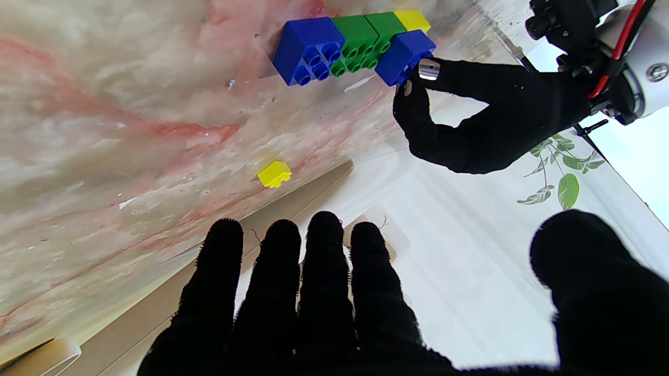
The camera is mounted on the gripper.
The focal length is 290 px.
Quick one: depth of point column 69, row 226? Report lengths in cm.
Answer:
20.9 cm
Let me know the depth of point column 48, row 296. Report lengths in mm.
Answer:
309 mm
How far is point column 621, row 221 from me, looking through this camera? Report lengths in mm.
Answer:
826 mm
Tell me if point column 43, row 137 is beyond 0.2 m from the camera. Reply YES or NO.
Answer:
NO
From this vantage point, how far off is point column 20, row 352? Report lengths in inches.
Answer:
15.3 in
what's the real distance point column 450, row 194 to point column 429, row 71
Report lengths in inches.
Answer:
22.4 in
